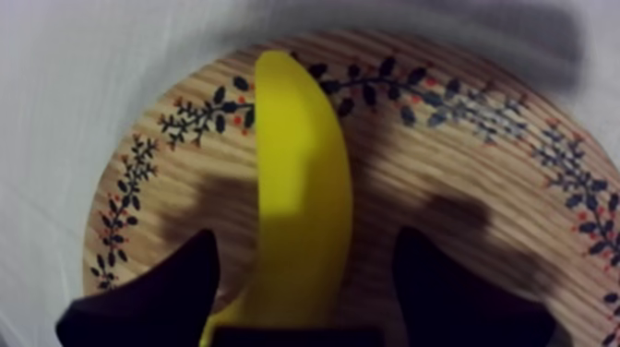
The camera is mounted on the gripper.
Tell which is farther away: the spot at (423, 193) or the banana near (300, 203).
The spot at (423, 193)
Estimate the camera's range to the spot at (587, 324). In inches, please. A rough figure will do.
4 inches
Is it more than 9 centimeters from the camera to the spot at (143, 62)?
Yes
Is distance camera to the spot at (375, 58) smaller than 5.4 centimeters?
No
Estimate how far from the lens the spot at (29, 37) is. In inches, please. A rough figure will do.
7 inches
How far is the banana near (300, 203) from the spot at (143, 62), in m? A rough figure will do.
0.12 meters
